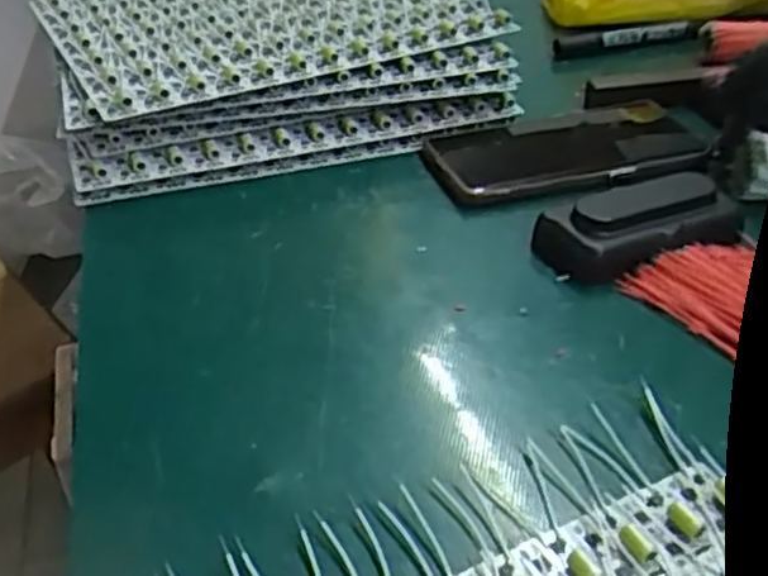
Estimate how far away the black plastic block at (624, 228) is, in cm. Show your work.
Edges: (537, 259), (730, 198)
True size ≈ 10.6 cm
Size in pixels = sqrt((730 - 537)^2 + (259 - 198)^2) = 202 px
Focal length ≈ 850 px
Depth = focal length * true size / size in pixels = 850 * 10.6 / 202 = 44.6 cm
